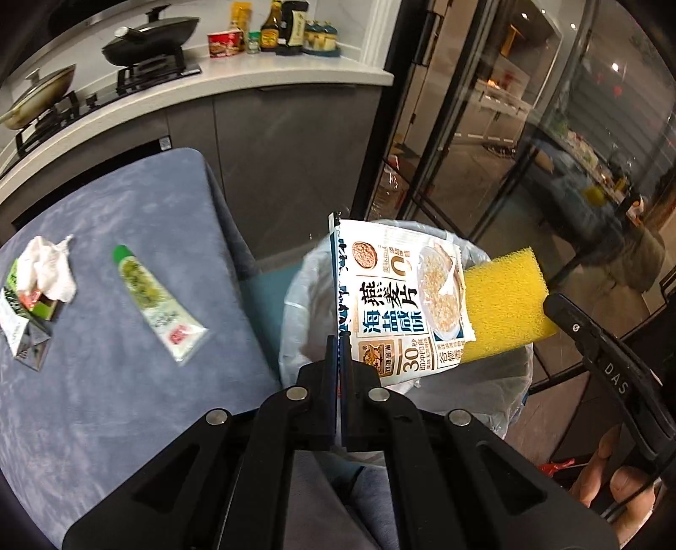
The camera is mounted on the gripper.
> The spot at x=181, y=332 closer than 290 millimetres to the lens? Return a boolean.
True
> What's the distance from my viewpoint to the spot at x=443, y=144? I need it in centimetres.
64.7 centimetres.
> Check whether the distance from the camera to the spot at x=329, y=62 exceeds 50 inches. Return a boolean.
False
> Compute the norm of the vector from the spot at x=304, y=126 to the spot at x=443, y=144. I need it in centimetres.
~40.7 centimetres
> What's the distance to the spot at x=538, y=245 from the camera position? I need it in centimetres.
50.8 centimetres or so.
